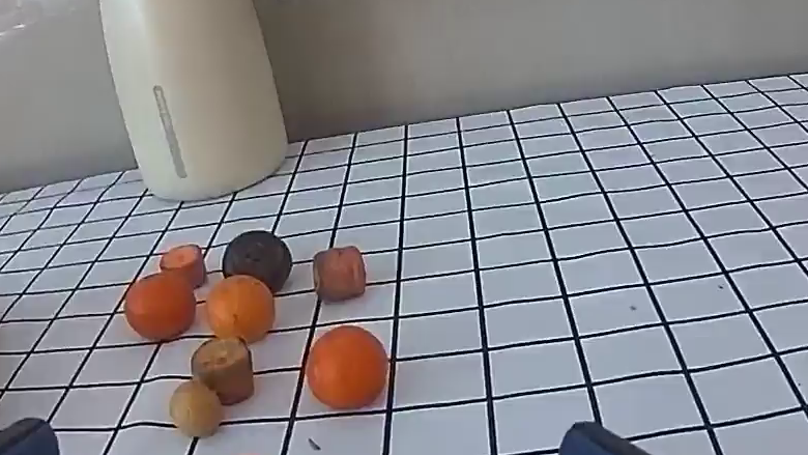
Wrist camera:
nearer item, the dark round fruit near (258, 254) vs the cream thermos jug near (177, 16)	The dark round fruit.
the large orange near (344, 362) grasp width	3.7 centimetres.
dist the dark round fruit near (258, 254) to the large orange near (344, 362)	13.0 centimetres.
